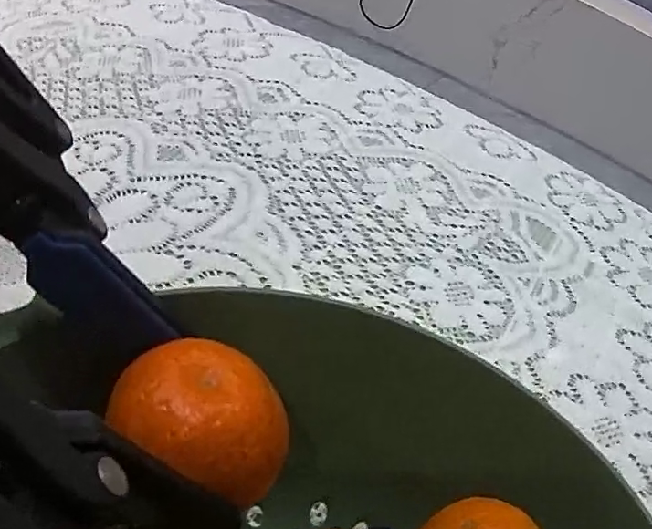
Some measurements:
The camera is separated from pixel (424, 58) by 156.7 cm.
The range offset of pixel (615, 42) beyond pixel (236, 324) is 113.3 cm.
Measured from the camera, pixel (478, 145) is 44.9 cm away.
